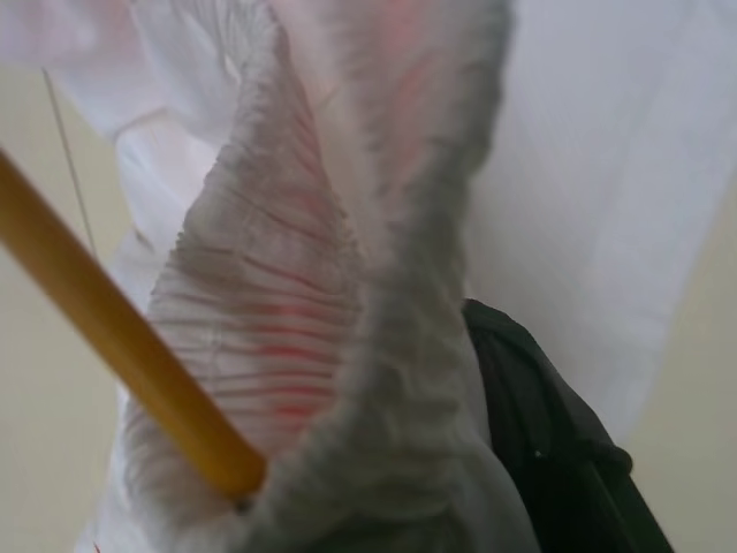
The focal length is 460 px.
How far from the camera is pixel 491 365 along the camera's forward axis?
0.07 meters

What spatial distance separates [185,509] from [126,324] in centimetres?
2.7

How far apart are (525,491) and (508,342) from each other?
0.02m

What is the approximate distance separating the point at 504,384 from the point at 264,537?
0.130 feet

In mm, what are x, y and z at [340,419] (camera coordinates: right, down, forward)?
(-4, 19, 61)

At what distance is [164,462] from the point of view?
0.211 ft

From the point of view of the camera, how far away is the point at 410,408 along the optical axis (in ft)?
0.21

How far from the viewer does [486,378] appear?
72 mm

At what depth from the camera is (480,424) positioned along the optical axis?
68 mm

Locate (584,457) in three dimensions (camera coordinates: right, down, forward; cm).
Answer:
(2.9, 2.4, 6.0)

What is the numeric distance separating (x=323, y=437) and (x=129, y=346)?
30mm

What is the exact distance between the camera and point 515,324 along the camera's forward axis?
79 mm

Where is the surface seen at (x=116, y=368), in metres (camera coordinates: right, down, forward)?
(-0.035, 0.012, 0.063)

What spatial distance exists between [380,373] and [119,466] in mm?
40

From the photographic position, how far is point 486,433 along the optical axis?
0.220 ft

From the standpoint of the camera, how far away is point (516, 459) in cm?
6.4

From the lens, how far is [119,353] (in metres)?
0.06
